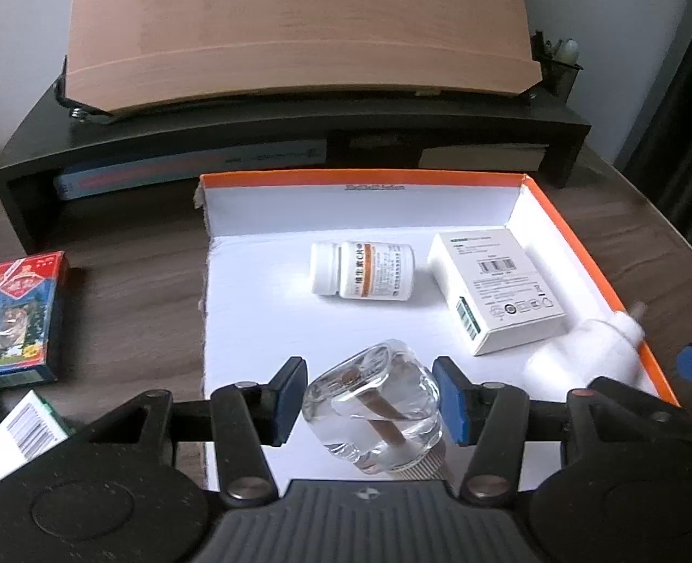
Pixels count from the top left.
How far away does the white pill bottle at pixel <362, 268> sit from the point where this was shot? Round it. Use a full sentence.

The white pill bottle at pixel <362, 268> appears at a camera distance of 21 centimeters.

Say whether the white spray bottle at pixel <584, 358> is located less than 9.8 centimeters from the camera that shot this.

nope

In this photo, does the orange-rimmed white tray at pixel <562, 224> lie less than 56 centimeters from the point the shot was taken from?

yep

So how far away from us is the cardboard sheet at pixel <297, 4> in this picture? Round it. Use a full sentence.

Seen from the camera, the cardboard sheet at pixel <297, 4> lies at a depth of 24 centimeters.

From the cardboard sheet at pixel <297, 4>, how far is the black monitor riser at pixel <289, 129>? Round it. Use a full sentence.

The segment joining the cardboard sheet at pixel <297, 4> and the black monitor riser at pixel <289, 129> has a length of 10 centimeters.

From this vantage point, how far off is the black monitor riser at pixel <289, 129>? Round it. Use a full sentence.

The estimated depth of the black monitor riser at pixel <289, 129> from the camera is 24 centimeters.

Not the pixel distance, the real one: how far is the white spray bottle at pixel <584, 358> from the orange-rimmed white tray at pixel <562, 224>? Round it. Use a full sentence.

Measured in 3D, the distance from the white spray bottle at pixel <584, 358> to the orange-rimmed white tray at pixel <562, 224> is 11 centimeters.

